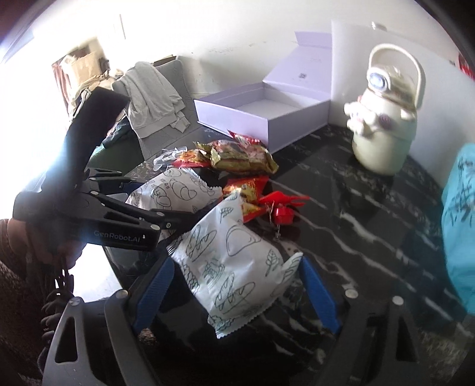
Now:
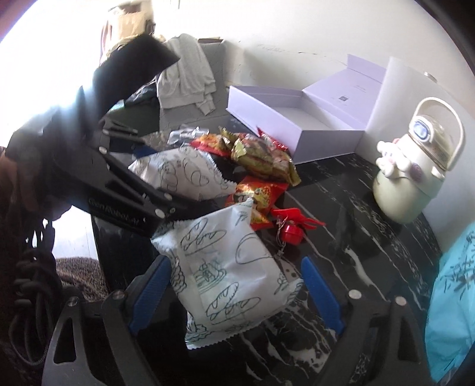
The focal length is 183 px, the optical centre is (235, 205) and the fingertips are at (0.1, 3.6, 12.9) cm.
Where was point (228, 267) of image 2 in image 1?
[224, 261]
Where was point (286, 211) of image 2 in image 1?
[270, 197]
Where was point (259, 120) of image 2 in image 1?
[229, 123]
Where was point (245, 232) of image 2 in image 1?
[229, 225]
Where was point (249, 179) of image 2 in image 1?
[233, 179]
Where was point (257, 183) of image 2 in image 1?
[241, 180]
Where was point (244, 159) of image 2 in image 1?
[221, 163]
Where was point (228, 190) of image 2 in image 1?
[215, 195]
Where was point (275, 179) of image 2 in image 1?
[255, 172]
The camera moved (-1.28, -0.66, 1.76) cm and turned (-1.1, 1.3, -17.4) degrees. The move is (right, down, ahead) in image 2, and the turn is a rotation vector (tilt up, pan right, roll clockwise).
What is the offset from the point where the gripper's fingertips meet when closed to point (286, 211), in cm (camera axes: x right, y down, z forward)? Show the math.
In image 1: (270, 197)
Lens distortion: small
Corrected for the turn = (270, 197) rotated by (1.1, -1.3, 17.4) degrees = (267, 204)
Disparity in x = 267 - 286 = -19 px
Pixels from centre = 267 - 235 = 32 px
Depth = (focal length · move right - pixels from centre · move ahead) / disparity = (183 · (-1.28) - 32 · 1.76) / (-19) = (-234.24 - 56.32) / (-19) = -290.56 / (-19) = 15.3 cm
Right of the camera = (x - centre x) · depth / focal length = (286 - 235) · 15.3 / 183 = 4.3 cm
Down from the camera = (y - centre y) · depth / focal length = (211 - 205) · 15.3 / 183 = 0.5 cm
From the fingertips = (right, down, depth) - fingertips = (4.3, 0.5, 15.3) - (0.1, 3.6, 12.9) = (4.2, -3.1, 2.4) cm
Between the fingers? no
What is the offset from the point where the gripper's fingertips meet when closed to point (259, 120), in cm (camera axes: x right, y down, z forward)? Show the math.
In image 1: (229, 123)
Lens distortion: small
Corrected for the turn = (229, 123) rotated by (1.1, -1.3, 17.4) degrees = (250, 120)
Disparity in x = 250 - 259 = -9 px, too small to triangulate
Estimated depth ≈ 27.9 cm
Right of the camera ≈ 3.9 cm
Down from the camera ≈ -14.1 cm
From the fingertips = (right, down, depth) - fingertips = (3.9, -14.1, 27.9) - (0.1, 3.6, 12.9) = (3.8, -17.7, 15.0) cm
Between the fingers? no
